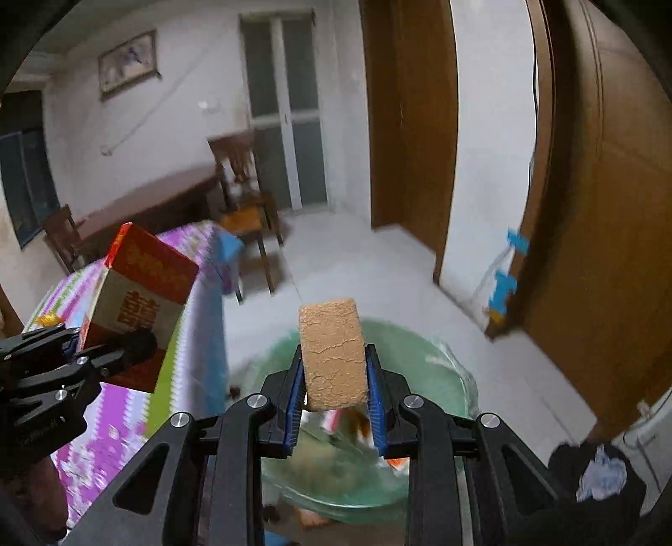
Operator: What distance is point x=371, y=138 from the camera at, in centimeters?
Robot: I'd estimate 165.5 cm.
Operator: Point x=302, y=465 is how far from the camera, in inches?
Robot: Around 9.1 in.
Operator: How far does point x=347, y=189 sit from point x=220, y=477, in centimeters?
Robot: I get 254.0 cm.
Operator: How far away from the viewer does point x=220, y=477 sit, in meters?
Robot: I'd say 0.044 m.
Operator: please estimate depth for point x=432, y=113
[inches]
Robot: Roughly 49.0 in.
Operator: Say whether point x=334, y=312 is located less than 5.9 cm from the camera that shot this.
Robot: No.
